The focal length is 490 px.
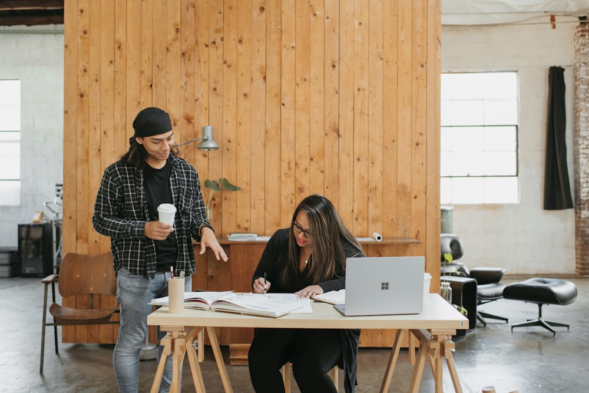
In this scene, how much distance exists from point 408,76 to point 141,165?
2.45 metres

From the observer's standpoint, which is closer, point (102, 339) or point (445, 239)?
point (102, 339)

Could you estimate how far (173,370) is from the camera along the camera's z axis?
2008mm

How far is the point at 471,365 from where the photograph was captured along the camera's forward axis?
12.2 ft

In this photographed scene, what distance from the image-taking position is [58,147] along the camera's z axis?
29.0 feet

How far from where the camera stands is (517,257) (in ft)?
26.2

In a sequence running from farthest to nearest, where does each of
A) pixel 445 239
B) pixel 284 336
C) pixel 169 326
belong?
1. pixel 445 239
2. pixel 284 336
3. pixel 169 326

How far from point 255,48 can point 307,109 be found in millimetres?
662

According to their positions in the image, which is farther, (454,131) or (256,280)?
(454,131)

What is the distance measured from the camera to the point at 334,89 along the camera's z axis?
13.5 ft

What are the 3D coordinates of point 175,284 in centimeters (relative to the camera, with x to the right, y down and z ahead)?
(-48, 35, 198)

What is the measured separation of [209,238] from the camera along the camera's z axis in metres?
2.55

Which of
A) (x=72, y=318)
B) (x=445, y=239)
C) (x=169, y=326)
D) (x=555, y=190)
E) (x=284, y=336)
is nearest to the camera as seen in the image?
(x=169, y=326)

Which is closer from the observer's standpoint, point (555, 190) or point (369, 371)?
point (369, 371)

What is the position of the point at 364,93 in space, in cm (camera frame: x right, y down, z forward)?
(58, -85, 409)

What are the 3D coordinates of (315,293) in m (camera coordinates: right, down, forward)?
(0.10, 0.45, 2.32)

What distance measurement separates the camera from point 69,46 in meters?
4.09

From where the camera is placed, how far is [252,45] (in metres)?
4.12

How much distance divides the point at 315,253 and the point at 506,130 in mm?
6730

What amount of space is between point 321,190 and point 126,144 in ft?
5.47

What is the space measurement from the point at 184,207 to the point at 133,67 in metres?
1.99

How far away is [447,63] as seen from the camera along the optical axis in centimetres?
811

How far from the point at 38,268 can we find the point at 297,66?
20.7 ft
